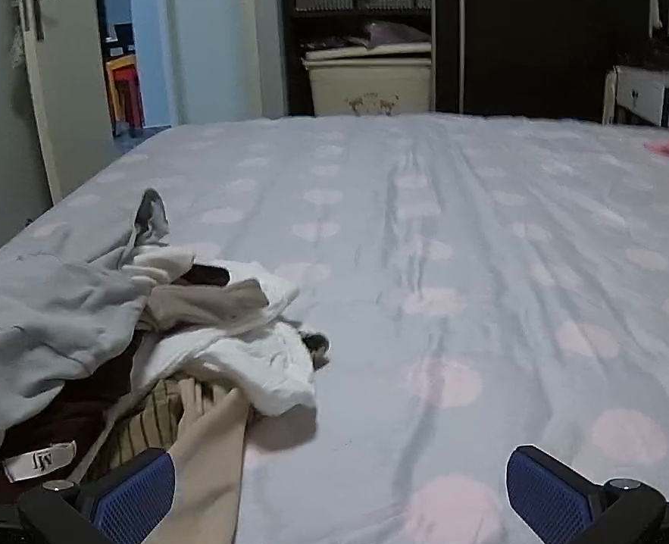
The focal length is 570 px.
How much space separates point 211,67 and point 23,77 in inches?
69.09

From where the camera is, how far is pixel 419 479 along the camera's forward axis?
0.40 m

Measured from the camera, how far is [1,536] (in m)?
0.08

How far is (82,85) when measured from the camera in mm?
2193

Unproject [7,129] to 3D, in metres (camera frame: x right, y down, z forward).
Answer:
(-1.175, -0.536, 1.768)

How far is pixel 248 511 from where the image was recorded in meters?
0.37

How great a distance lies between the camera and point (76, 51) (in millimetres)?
2116

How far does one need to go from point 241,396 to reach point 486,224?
536 mm

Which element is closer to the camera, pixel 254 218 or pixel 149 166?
pixel 254 218

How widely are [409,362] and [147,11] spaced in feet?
11.80

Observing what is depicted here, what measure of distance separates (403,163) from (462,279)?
507 mm

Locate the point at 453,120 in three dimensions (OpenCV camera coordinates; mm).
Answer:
(326, -424, 1515)

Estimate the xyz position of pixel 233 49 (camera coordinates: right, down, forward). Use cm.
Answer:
(-62.9, -140.1, 333.8)

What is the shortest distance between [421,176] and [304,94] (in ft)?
5.70

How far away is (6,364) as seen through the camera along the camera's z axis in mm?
295

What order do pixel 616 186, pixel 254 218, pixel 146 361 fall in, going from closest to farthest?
pixel 146 361 < pixel 254 218 < pixel 616 186

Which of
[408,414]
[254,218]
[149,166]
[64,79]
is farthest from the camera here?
[64,79]

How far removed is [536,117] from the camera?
7.815ft

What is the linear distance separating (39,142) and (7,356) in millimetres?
2004

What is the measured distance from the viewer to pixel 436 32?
2.31 metres

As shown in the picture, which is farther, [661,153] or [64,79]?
[64,79]

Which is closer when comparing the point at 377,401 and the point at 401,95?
the point at 377,401

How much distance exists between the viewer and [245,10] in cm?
228.1
